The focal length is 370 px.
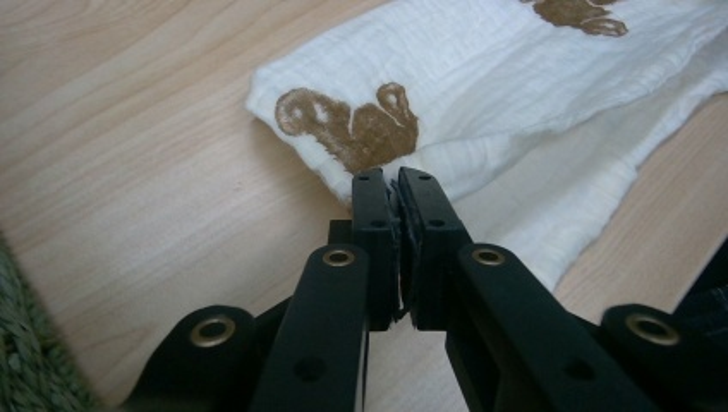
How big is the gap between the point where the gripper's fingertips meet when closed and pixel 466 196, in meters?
0.059

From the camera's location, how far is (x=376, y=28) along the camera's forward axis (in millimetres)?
187

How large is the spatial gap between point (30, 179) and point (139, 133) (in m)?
0.042

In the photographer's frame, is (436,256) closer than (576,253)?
Yes

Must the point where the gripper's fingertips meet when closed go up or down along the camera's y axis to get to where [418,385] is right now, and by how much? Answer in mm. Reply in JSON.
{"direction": "down", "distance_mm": 56}

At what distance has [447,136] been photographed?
0.170 meters

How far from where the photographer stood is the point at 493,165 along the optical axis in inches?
6.26

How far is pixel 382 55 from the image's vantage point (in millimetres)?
182

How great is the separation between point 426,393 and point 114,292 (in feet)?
0.374

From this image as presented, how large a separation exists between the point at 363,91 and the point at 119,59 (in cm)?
11.2

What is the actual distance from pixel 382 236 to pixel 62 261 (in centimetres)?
12.0

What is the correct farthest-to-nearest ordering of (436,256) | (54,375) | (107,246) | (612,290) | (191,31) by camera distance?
(191,31) → (612,290) → (107,246) → (54,375) → (436,256)

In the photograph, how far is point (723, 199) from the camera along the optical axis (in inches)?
7.28

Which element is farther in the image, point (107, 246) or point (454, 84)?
point (454, 84)

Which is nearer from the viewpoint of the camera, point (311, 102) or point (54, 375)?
point (54, 375)

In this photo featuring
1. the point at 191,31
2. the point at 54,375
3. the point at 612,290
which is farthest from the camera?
the point at 191,31

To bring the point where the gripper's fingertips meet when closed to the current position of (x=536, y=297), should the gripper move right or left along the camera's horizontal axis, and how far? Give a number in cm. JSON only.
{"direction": "right", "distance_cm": 1.9}

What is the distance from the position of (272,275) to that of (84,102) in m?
0.111

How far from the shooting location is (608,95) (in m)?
0.183

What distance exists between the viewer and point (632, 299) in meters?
0.155

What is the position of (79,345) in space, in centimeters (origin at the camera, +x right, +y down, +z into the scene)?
(-9.2, 4.6, 12.0)

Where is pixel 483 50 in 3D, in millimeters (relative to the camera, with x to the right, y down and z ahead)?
(64, -82, 197)

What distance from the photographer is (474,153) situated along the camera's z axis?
0.154m

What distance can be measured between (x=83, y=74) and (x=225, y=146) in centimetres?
7.3

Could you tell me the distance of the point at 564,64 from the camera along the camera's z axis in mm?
195

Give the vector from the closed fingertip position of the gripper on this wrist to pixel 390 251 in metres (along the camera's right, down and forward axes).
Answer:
(-0.004, 0.004, -0.029)

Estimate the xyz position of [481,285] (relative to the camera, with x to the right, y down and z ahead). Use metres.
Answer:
(0.021, 0.014, 0.066)
